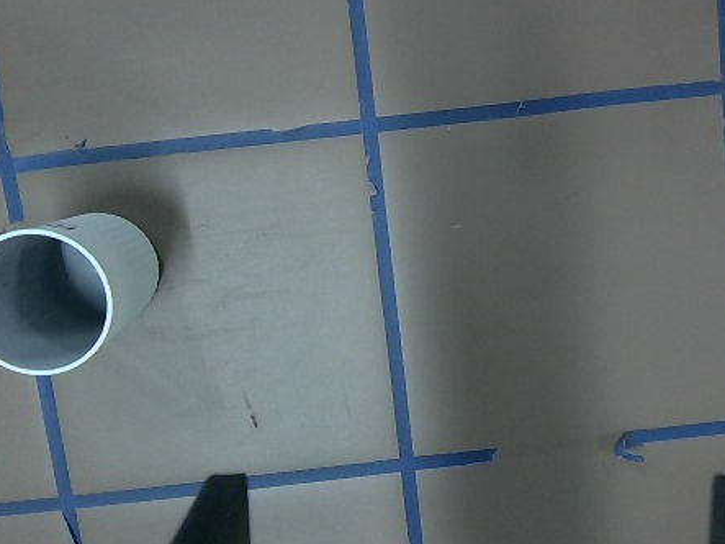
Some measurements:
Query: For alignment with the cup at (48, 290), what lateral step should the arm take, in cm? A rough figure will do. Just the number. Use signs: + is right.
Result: -26
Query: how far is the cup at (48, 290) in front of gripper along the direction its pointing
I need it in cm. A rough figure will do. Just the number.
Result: 34
